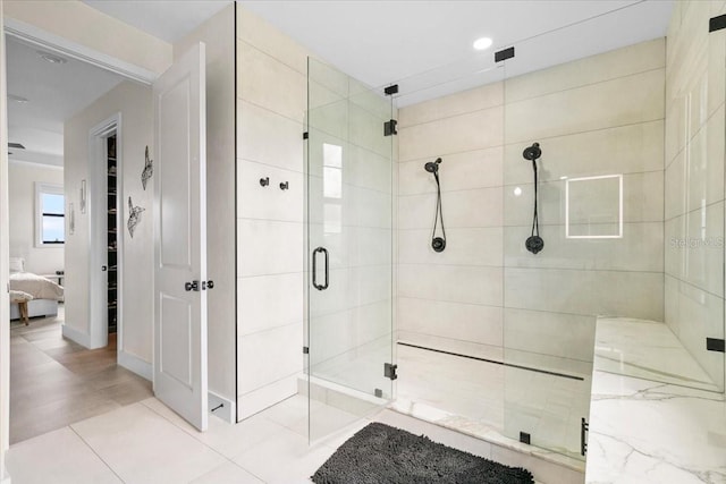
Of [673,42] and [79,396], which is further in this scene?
[79,396]

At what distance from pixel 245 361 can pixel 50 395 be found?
1586 millimetres

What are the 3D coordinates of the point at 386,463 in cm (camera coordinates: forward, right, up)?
(175, 12, -112)

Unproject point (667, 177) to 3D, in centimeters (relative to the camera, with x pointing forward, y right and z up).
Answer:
(204, 179, 38)

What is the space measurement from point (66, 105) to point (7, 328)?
126 inches

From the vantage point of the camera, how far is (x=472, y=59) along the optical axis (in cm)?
235

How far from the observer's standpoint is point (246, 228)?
2.27 m

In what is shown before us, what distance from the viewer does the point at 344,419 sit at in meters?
2.12

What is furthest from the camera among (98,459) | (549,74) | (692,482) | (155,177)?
(155,177)

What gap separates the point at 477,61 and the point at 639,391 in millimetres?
2091

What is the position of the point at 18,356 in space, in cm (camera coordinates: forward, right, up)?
(339, -337, -112)

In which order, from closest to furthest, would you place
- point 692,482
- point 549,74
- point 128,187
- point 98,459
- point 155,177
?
point 692,482 < point 98,459 < point 549,74 < point 155,177 < point 128,187

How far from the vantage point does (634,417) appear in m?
1.04

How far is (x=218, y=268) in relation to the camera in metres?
2.32

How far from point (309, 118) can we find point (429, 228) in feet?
5.82

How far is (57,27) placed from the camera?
2.08 metres

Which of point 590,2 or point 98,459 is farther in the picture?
point 590,2

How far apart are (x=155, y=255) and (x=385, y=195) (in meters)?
1.73

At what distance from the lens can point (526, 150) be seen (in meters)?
2.08

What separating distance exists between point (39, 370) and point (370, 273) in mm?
3078

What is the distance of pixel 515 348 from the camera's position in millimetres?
2135

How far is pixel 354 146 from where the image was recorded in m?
2.35

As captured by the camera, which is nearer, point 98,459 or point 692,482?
point 692,482
